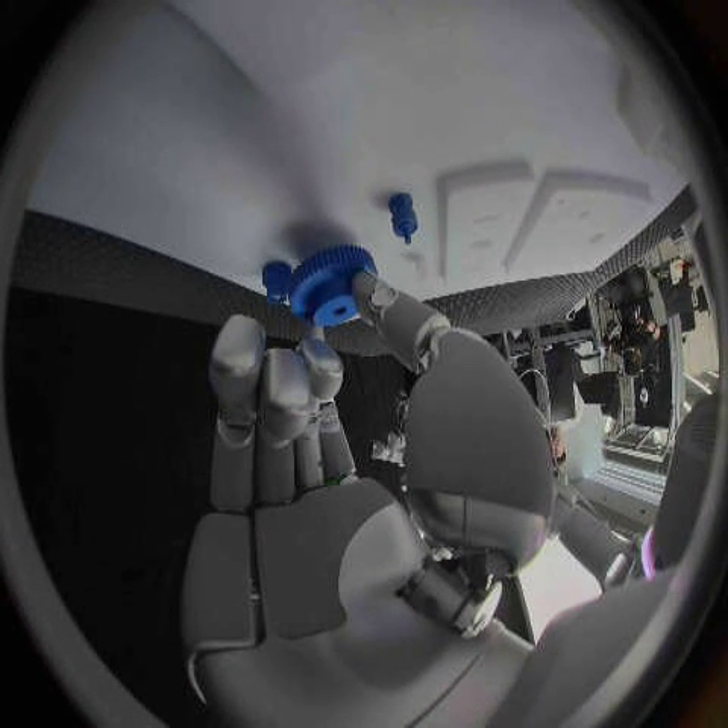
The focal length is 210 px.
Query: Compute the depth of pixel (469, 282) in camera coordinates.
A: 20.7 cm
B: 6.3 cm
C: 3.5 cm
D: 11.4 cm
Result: A: 20.7 cm
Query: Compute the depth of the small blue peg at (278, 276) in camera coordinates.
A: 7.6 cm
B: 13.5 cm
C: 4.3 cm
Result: B: 13.5 cm
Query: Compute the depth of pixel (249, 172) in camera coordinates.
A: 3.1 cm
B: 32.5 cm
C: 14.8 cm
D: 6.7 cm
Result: D: 6.7 cm
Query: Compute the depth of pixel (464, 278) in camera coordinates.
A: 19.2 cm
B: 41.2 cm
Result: A: 19.2 cm
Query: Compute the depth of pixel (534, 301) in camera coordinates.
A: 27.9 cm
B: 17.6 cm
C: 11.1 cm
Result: A: 27.9 cm
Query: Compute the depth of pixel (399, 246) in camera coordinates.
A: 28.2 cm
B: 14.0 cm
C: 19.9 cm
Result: B: 14.0 cm
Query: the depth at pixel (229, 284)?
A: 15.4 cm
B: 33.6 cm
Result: A: 15.4 cm
